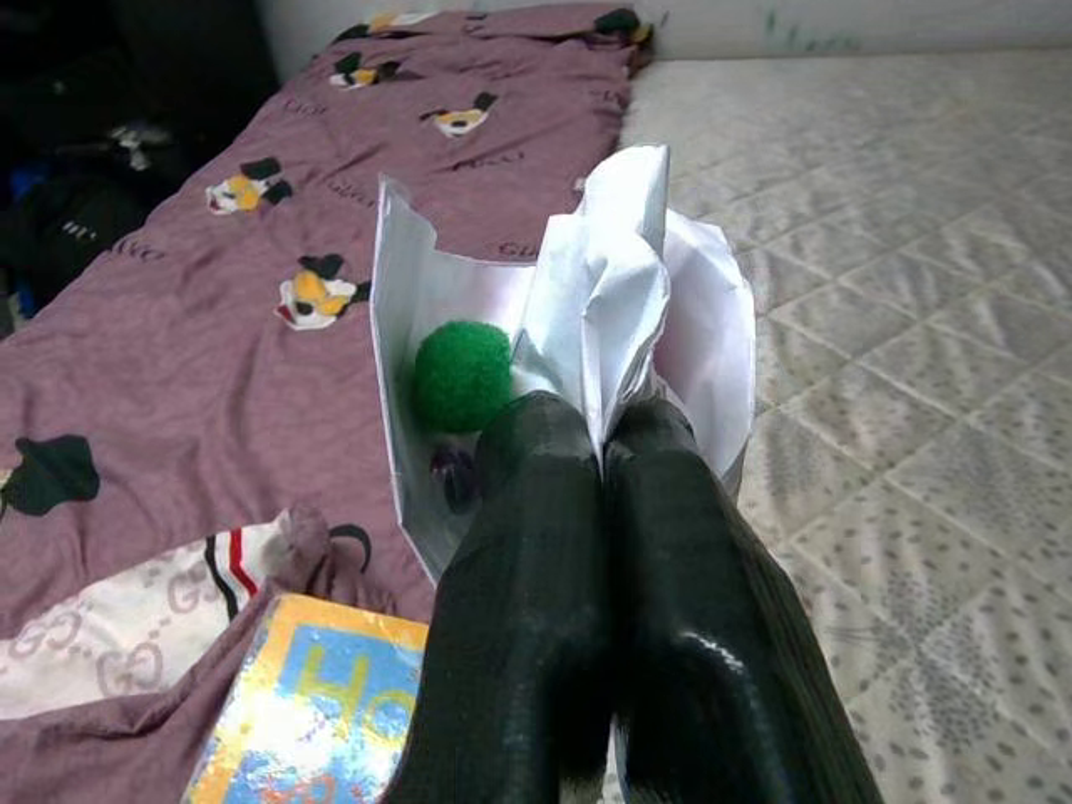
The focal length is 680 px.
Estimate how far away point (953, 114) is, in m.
0.994
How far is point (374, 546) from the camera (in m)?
0.490
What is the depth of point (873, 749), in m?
0.379
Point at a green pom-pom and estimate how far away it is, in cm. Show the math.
Pixel: (463, 360)
Opposite edges: (462, 322), (462, 431)
Size in pixels = 431 - 322 = 109 px
Physical size ≈ 1.7 cm
Depth = focal length · physical size / size in pixels = 680 · 1.7 / 109 = 10.6 cm
